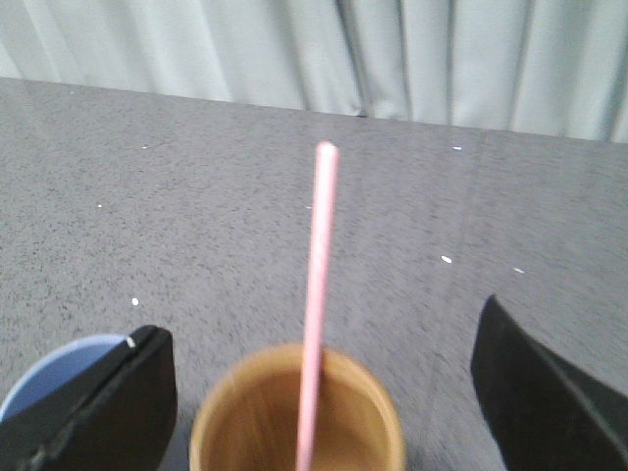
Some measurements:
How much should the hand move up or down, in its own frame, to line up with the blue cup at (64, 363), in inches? down: 3.6 inches
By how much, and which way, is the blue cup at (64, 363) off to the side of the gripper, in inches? left: 5.4 inches
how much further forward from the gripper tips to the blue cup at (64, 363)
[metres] approximately 0.120 metres
